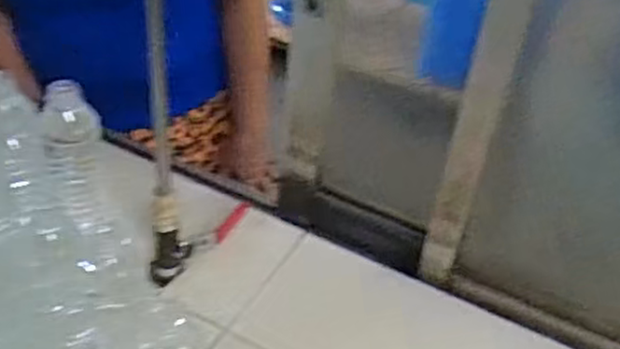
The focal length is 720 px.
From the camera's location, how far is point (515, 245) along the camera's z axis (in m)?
0.705

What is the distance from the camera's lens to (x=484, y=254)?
28.44 inches

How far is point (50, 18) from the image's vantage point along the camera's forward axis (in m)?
1.021

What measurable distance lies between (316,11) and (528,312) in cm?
37.6

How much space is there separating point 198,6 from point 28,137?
456mm

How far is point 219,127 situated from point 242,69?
102 millimetres

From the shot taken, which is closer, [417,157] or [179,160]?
[417,157]

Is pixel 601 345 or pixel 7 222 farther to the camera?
pixel 601 345

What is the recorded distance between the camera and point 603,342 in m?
0.700

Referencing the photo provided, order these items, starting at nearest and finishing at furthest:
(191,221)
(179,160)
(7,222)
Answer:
1. (7,222)
2. (191,221)
3. (179,160)

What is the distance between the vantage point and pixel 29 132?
2.217ft

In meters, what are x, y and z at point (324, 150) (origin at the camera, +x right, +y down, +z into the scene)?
(0.017, -0.027, 0.812)

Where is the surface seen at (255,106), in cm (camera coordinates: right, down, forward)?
(-9.1, -11.3, 120.2)

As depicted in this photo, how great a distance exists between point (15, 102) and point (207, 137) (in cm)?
51.3

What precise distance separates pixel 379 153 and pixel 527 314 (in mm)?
232

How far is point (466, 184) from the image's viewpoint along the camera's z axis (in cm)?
68.8

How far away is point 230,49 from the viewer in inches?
45.29

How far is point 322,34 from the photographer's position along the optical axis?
2.384 ft

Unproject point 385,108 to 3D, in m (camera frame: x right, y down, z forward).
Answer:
(0.079, -0.069, 0.752)

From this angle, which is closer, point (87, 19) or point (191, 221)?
point (191, 221)

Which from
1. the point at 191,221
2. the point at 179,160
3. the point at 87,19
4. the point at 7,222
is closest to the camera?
the point at 7,222

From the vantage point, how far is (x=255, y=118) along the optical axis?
47.66 inches

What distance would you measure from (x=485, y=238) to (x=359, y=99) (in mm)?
195
